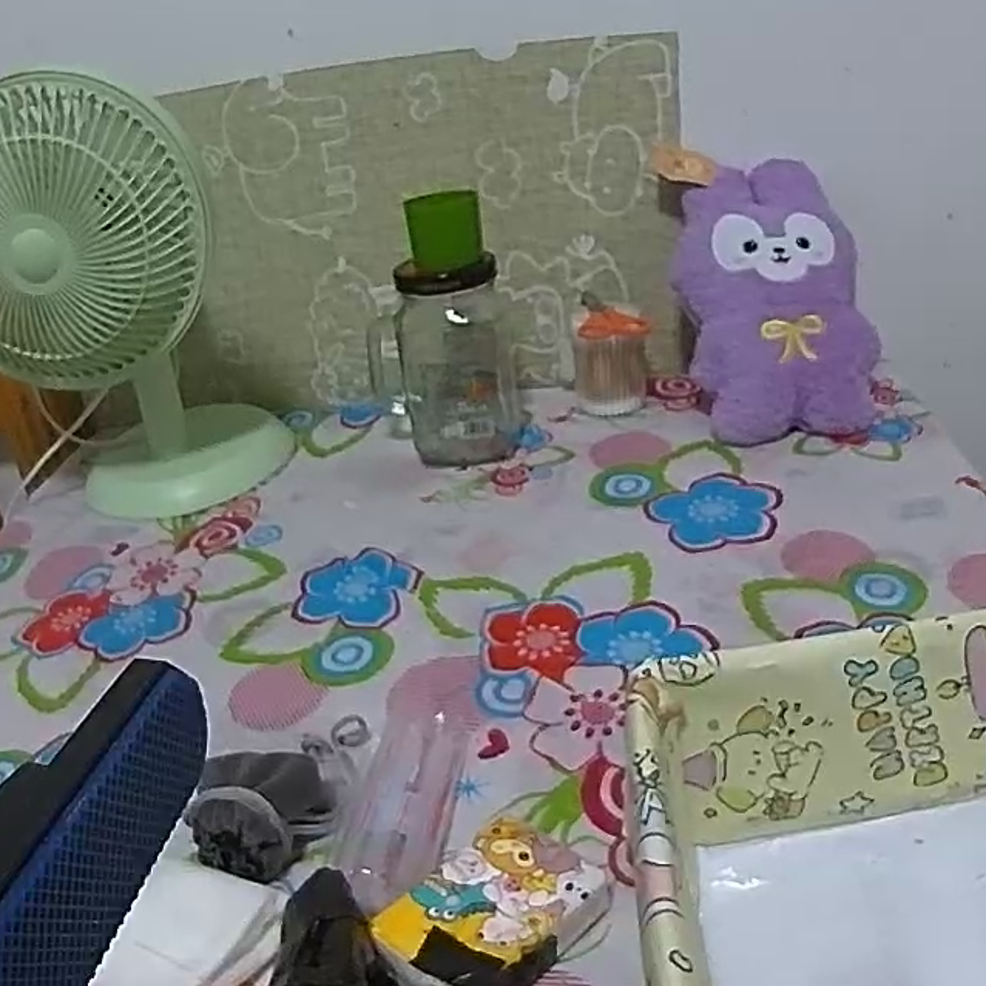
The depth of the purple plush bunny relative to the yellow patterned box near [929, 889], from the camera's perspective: farther.
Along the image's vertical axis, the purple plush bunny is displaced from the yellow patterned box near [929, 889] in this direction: up.
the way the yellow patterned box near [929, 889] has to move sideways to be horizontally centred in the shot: left.
